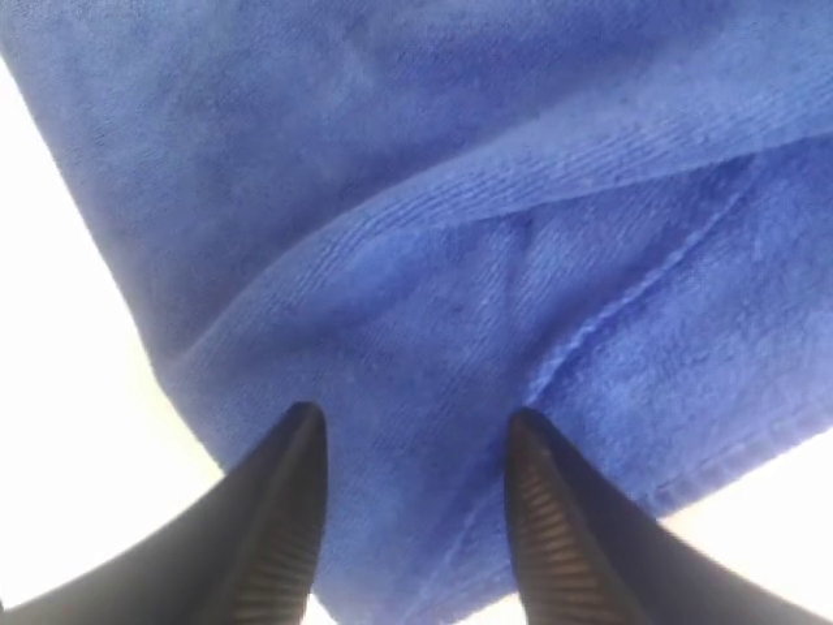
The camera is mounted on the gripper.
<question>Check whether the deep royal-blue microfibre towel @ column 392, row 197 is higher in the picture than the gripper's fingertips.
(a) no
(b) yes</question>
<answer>b</answer>
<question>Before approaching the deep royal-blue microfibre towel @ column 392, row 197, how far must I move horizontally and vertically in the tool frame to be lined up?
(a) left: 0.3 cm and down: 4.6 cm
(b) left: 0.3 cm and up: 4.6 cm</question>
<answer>b</answer>
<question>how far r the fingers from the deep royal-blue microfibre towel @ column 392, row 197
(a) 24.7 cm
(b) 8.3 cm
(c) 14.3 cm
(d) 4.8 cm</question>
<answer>d</answer>
